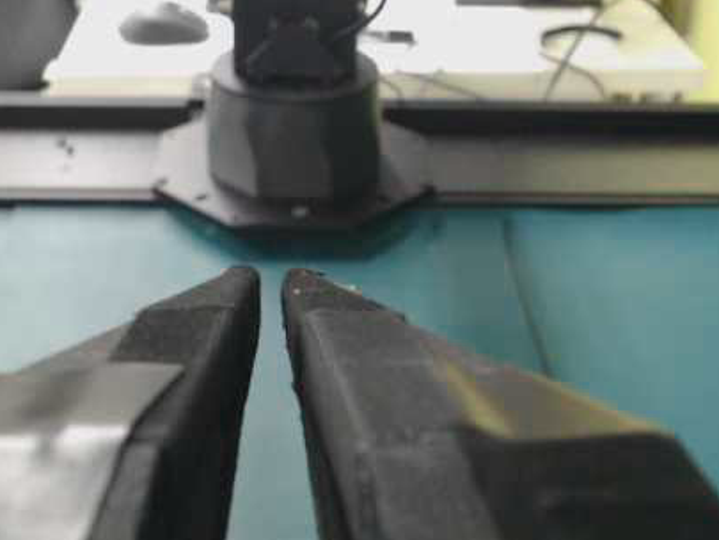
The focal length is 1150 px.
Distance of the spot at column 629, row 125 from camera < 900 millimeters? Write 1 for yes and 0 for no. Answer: 1
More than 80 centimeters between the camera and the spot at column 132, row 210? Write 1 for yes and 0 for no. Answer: 0
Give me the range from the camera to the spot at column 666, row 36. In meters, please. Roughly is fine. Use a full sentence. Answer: The depth of the spot at column 666, row 36 is 1.05 meters.
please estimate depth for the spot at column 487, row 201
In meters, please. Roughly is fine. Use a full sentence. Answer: The depth of the spot at column 487, row 201 is 0.62 meters.
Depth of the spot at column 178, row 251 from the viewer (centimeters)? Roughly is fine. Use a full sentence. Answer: The estimated depth of the spot at column 178, row 251 from the camera is 58 centimeters.
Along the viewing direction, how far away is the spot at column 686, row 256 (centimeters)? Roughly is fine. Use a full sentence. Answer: From where the picture was taken, the spot at column 686, row 256 is about 58 centimeters away.
